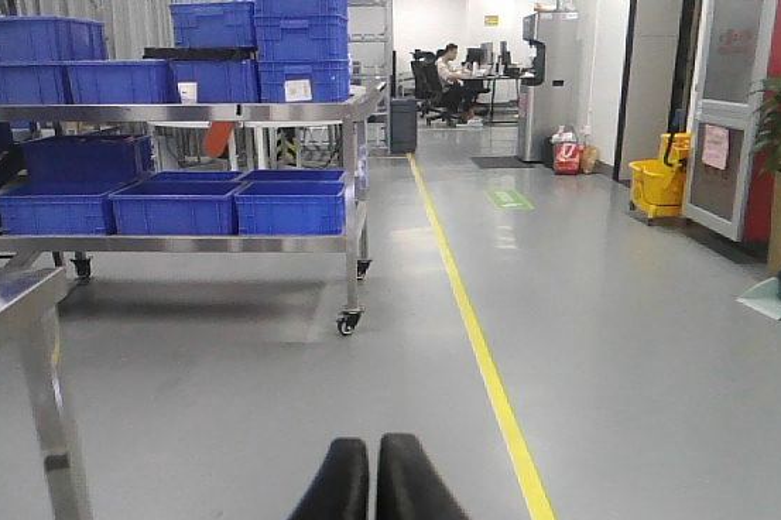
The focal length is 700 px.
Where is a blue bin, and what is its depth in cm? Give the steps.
Position in the image: (274, 208)
Edge pixels: (237, 208), (345, 208)
Apparent size = 345 - 237 = 108 px
Real size: about 40.8 cm
Depth = focal length * real size / apparent size = 700 * 40.8 / 108 = 264.4 cm
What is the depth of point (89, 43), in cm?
283.8
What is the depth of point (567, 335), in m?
2.684
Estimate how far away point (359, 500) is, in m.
0.093
